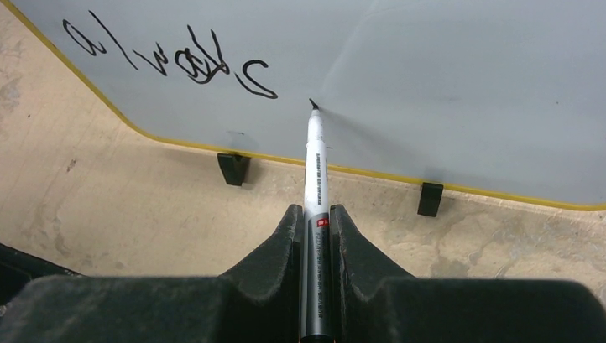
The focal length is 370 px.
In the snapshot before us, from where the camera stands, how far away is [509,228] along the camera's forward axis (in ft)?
0.771

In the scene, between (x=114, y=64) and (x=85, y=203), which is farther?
(x=85, y=203)

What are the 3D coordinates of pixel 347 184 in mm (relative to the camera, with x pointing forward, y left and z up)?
(275, -34, -10)

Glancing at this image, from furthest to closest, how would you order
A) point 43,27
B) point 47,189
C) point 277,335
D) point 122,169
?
point 47,189
point 122,169
point 43,27
point 277,335

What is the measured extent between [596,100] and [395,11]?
0.089m

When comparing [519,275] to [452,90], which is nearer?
[452,90]

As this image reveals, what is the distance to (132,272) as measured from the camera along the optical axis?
31.8 centimetres

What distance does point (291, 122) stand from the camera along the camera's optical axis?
0.739ft

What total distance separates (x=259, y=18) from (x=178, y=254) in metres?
0.217

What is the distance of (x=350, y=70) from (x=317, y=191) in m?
0.061

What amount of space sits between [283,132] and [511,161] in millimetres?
136

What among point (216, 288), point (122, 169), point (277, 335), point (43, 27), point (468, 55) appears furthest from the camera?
point (122, 169)

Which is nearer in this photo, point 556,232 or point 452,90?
point 452,90

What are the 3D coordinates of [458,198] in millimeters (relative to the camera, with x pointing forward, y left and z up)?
(248, -109, -19)

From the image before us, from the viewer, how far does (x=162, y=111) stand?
26.6cm

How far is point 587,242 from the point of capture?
8.65 inches

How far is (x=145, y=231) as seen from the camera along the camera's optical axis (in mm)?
322

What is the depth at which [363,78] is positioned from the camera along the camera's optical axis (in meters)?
0.173

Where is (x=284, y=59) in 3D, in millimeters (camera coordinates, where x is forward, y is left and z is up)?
(180, 9, 55)

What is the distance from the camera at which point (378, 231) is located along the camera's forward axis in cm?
26.1

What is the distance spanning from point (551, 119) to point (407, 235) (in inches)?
4.94

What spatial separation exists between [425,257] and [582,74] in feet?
0.502

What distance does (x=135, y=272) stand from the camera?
0.317 m
